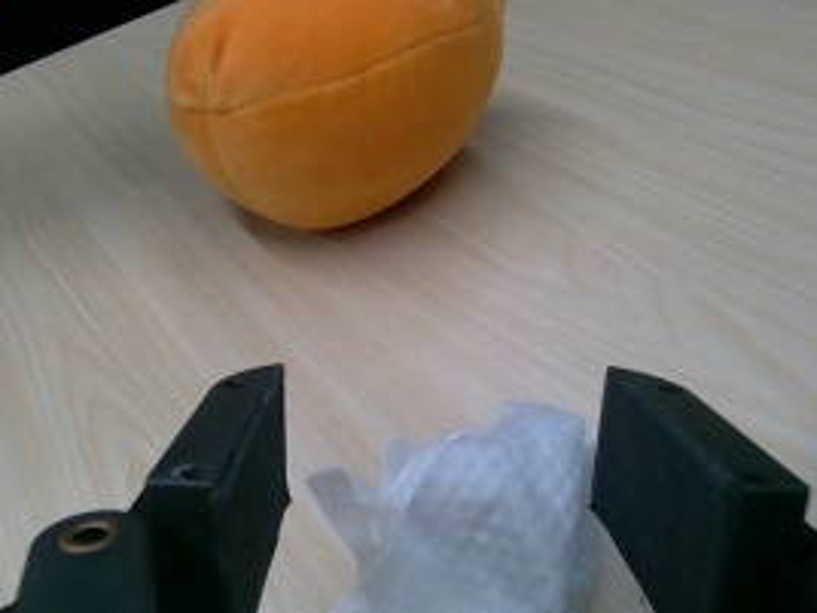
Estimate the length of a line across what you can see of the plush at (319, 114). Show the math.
Physical span ≈ 11.9 cm
Endpoints: (172, 114), (480, 114)
Apparent span = 480 - 172 = 308 px
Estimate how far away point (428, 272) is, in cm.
26.2
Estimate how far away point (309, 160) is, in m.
0.24
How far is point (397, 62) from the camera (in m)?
0.23
